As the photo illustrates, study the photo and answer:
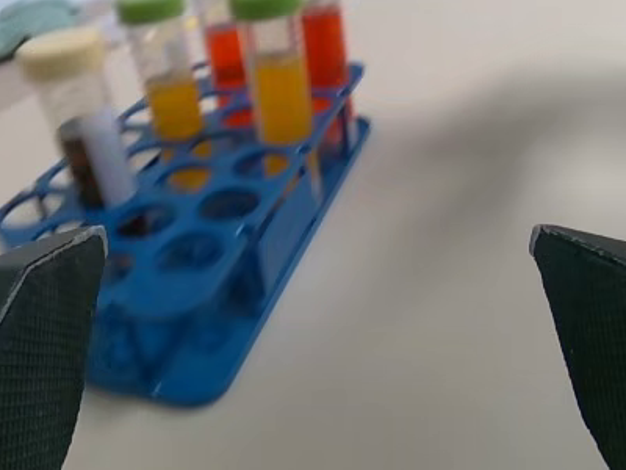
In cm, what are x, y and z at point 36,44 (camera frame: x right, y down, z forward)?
(-11.5, -8.0, 24.6)

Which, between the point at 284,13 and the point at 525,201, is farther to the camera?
the point at 525,201

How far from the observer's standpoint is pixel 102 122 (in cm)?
25.6

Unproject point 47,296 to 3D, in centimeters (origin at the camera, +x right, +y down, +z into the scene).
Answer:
(-3.4, 0.8, 7.7)

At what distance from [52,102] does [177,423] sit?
0.139m

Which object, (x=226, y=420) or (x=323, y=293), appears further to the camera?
(x=323, y=293)

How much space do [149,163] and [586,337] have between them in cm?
27.6

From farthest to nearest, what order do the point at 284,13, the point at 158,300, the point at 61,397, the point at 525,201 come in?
the point at 525,201, the point at 284,13, the point at 158,300, the point at 61,397

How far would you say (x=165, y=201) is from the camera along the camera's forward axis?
0.273m

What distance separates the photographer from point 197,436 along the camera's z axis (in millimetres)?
229

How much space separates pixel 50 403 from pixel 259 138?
0.247 metres

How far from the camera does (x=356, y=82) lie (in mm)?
360

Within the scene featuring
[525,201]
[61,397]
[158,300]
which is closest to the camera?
[61,397]

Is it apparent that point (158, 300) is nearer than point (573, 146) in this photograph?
Yes

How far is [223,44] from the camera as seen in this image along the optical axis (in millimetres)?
369

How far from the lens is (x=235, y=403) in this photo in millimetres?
240

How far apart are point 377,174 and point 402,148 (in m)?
0.034

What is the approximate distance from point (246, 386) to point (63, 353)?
171mm

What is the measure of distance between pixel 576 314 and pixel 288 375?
16.8 centimetres

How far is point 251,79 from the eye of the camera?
0.289 m

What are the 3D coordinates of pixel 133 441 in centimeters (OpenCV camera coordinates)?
(-6.6, 7.6, 23.0)

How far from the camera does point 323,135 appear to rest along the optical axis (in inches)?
12.45

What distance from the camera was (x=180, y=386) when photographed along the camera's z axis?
244 mm
